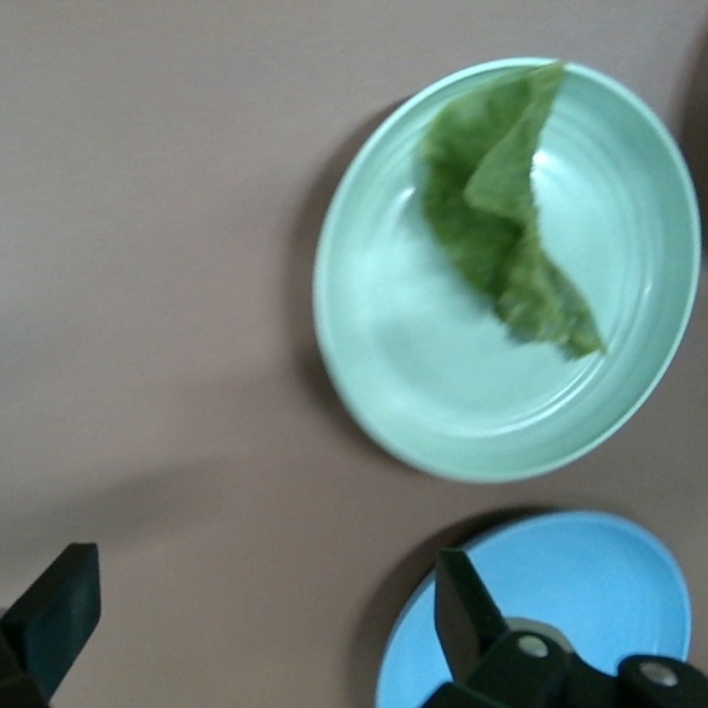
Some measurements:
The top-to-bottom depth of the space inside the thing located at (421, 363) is 0.023 metres.
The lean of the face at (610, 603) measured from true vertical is 85°.
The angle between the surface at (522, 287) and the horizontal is 55°.
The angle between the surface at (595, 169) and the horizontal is 19°.
